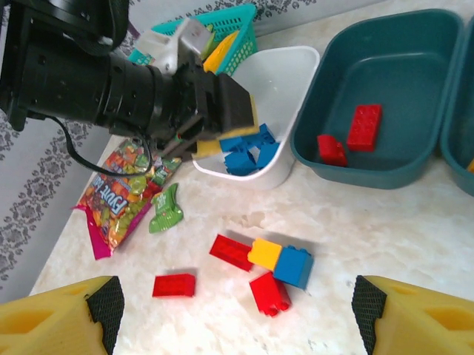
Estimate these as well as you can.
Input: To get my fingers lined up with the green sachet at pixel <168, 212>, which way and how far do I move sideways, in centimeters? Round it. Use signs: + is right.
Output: -12
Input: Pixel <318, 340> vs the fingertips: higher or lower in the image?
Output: lower
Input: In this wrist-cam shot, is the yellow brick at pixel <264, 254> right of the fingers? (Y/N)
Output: Y
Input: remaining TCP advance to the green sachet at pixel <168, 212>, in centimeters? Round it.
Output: 38
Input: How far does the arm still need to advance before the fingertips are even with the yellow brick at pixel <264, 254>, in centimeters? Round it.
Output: 22
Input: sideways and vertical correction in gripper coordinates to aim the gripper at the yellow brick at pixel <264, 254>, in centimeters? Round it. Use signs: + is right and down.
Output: 3, 17
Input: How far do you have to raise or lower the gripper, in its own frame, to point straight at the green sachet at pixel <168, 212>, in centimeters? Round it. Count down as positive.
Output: 21
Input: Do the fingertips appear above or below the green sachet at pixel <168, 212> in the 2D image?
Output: below
